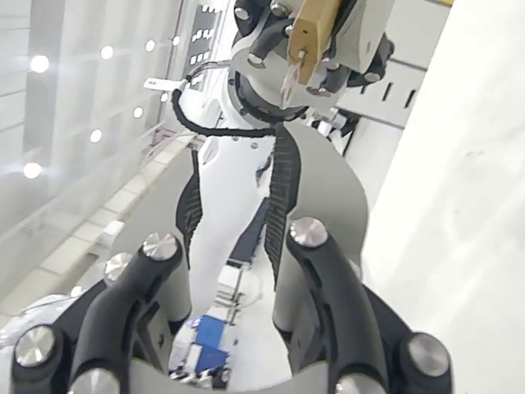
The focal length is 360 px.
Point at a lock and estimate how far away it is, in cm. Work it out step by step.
Position in the image: (317, 1)
Opposite edges: (301, 5), (335, 17)
Apparent span = √((335 - 301)² + (17 - 5)²) = 36 px
Real span ≈ 1.4 cm
Distance from the camera = focal length · real span / apparent span = 360 · 1.4 / 36 = 14.0 cm
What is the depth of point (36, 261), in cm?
647.4
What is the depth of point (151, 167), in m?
8.47
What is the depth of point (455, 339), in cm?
32.8
